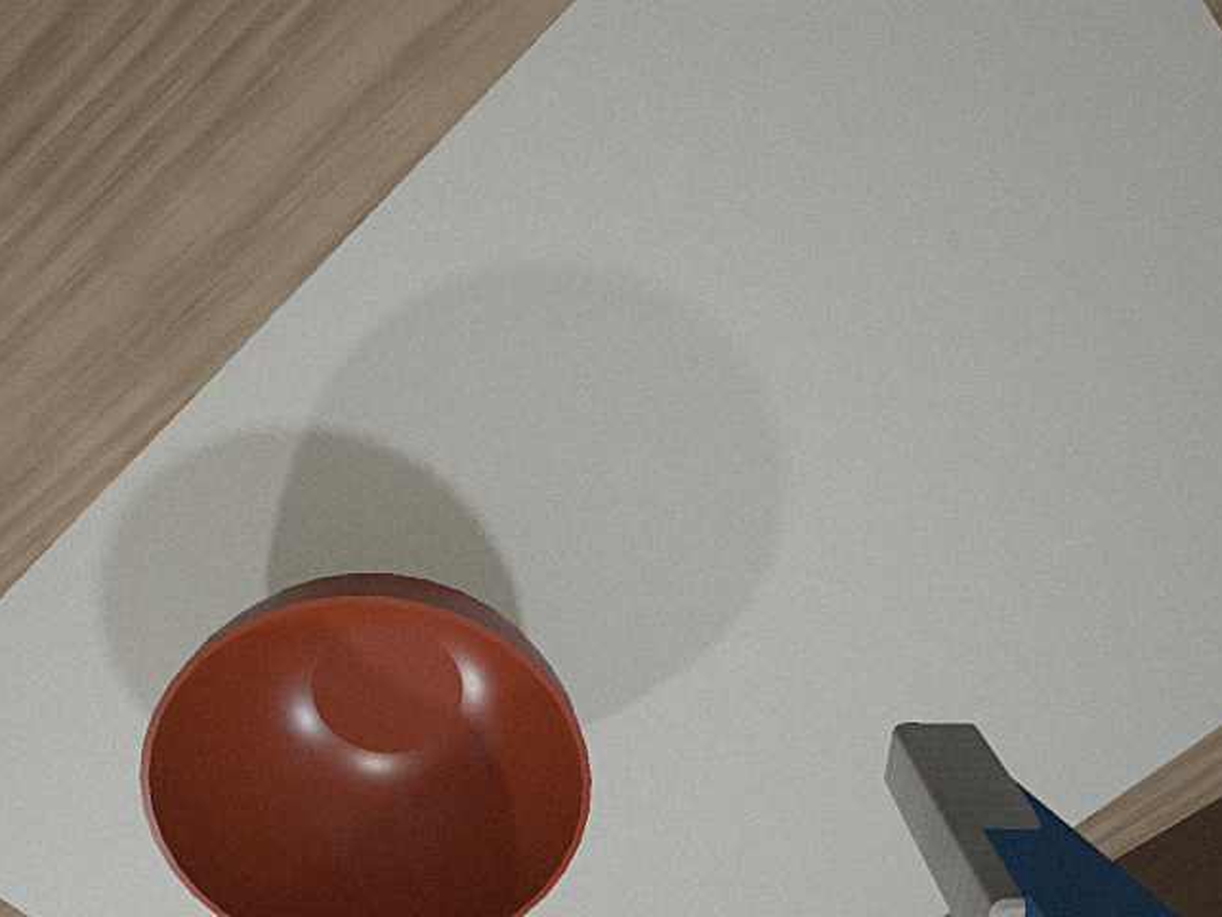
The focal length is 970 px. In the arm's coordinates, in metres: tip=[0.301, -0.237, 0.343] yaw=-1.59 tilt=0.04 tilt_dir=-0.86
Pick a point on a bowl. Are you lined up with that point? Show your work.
Bowl: at (367, 759)
Where the gripper would land: (475, 290)
Offset right in the image ≈ -0.048 m
Offset up in the image ≈ -0.197 m
Image right, in the arm's axes = (cos(yaw), sin(yaw)) = (cos(-1.59), sin(-1.59)) = (-0.019, -1.000)
Image up, in the arm's axes = (-sin(yaw), cos(yaw)) = (1.000, -0.019)
Move = offset right * image right + offset up * image up = -0.048 * (-0.019, -1.000) + (-0.197) * (1.000, -0.019) = (-0.196, 0.052) m
Goal = tip + move = (0.301, -0.237) + (-0.196, 0.052) = (0.105, -0.185) m
Length of the move = sqrt((-0.196)^2 + 0.052^2) = 0.203 m
Lined up (within 0.02 m)? 0.203 >= 0.02, so no
